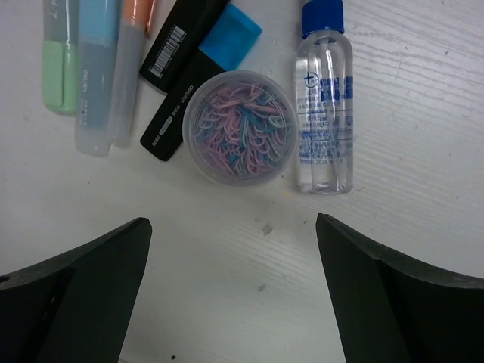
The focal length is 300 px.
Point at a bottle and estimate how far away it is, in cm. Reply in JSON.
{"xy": [323, 83], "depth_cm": 16.5}
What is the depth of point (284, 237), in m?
0.21
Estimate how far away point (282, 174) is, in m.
0.20
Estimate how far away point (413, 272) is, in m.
0.08
